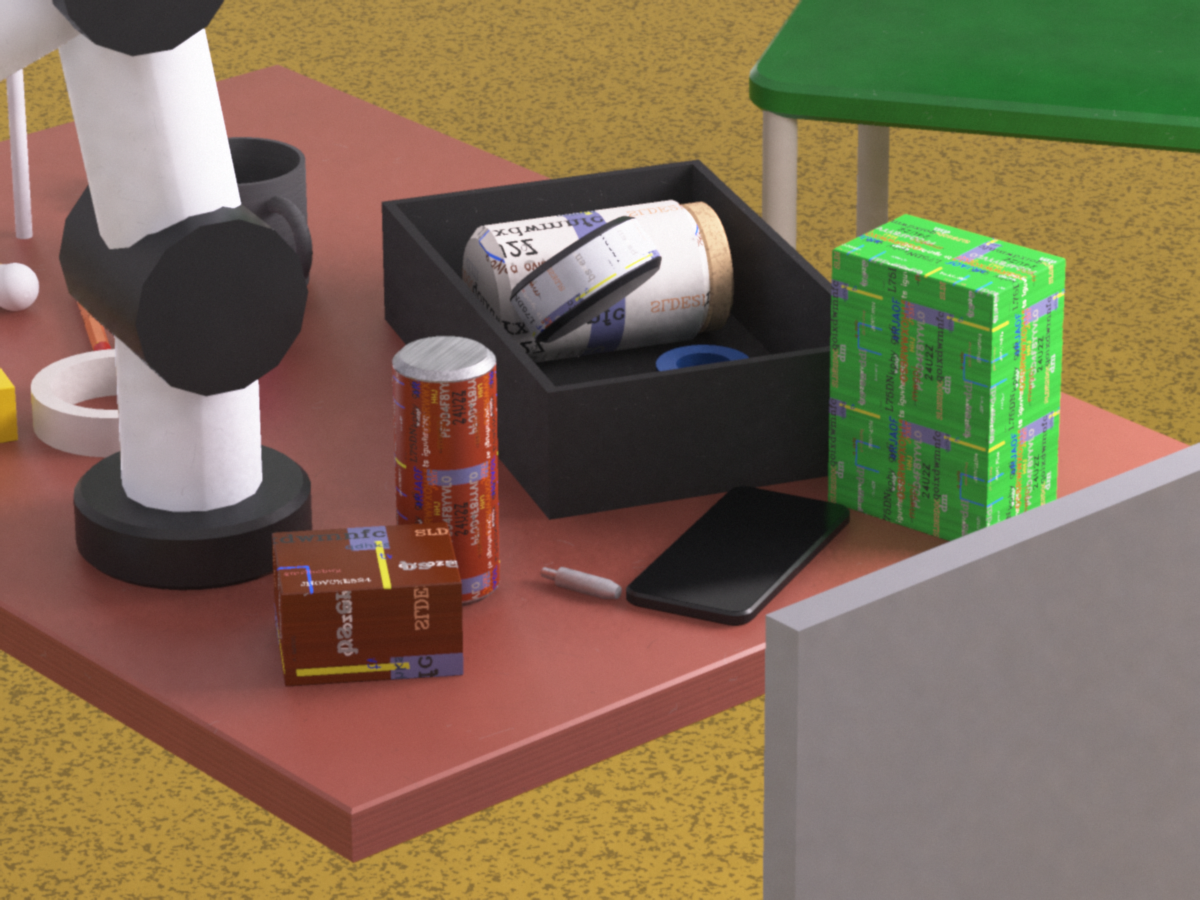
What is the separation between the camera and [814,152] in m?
4.848

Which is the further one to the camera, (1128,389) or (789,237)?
(1128,389)

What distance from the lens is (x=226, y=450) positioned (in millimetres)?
2430

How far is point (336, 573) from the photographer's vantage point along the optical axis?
232.8cm

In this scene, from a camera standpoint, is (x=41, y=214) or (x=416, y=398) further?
(x=41, y=214)

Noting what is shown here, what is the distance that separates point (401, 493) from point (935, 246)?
1.044 ft

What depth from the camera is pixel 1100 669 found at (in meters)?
2.032

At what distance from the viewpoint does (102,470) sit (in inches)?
97.82

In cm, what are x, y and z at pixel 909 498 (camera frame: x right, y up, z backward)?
(16.6, -2.6, -248.7)

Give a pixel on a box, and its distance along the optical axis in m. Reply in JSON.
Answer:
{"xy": [944, 377], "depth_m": 2.443}

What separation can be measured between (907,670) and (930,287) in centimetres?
51.7

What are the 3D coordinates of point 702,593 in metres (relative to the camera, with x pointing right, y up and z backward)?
(0.053, -0.074, -2.405)

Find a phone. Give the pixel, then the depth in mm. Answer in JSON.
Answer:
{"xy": [738, 556], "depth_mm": 2445}

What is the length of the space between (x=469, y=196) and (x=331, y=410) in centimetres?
18.0

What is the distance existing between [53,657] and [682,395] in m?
0.371

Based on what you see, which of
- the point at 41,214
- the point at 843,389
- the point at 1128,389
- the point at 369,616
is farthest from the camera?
the point at 1128,389

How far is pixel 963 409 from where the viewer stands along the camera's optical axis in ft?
8.012

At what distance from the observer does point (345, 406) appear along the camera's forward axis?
2647 mm

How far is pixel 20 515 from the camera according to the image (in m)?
2.516
